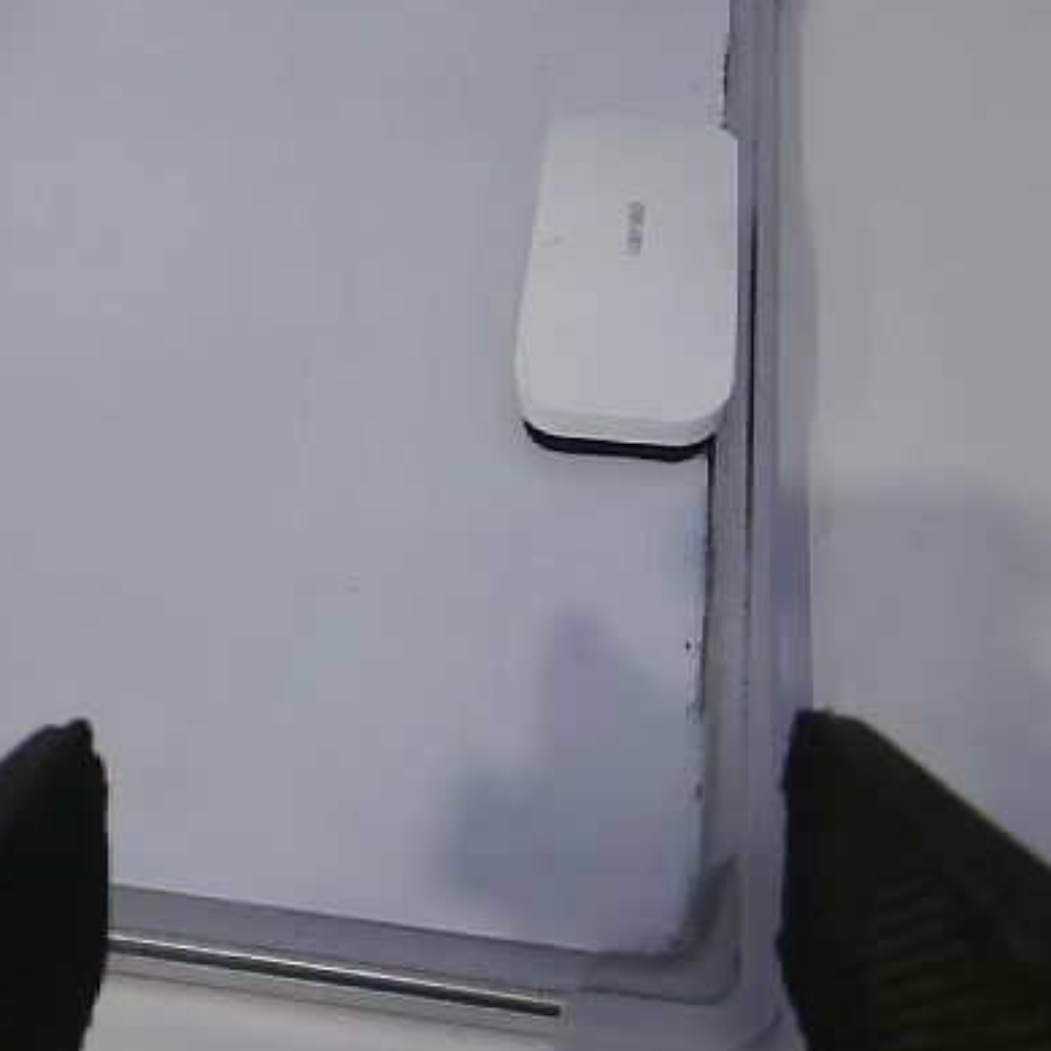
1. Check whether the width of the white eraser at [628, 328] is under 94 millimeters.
Yes.
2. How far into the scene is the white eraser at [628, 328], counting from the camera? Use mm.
Around 374 millimeters.
